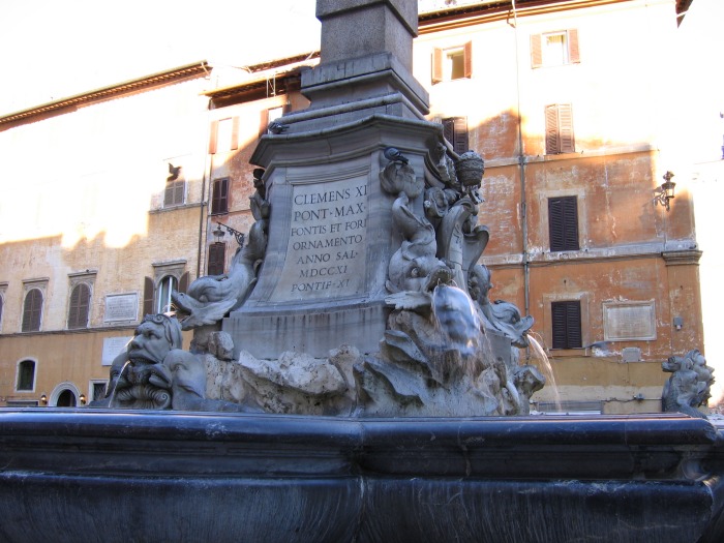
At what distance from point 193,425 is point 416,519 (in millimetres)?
791

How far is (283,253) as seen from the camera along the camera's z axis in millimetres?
5484

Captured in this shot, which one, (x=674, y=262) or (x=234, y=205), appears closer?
(x=674, y=262)

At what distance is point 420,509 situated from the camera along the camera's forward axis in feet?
8.42

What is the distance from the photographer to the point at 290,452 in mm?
2555

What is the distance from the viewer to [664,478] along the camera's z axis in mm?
2295

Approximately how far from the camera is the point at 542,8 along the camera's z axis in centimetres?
2275

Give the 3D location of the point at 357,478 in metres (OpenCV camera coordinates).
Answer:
(-0.02, 0.72, 2.71)

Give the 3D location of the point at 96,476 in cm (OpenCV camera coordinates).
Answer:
(-82, 63, 243)

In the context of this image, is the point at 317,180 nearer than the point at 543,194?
Yes

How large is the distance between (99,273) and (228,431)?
26629 mm

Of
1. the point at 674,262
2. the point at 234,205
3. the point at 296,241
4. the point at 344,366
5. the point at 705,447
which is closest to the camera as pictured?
the point at 705,447

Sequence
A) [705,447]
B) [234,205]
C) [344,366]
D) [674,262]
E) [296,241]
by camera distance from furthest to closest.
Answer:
[234,205], [674,262], [296,241], [344,366], [705,447]

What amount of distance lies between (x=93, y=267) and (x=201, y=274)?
506 centimetres

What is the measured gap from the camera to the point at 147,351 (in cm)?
496

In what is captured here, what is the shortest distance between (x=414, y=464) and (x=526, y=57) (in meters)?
21.7

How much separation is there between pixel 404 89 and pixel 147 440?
4015 millimetres

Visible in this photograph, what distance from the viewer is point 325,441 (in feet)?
8.54

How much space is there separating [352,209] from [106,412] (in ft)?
9.57

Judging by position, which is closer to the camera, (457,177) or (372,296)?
(372,296)

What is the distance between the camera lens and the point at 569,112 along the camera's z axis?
21891mm

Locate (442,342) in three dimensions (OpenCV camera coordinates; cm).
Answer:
(45, 40, 442)

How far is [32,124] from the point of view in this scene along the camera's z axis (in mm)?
31922
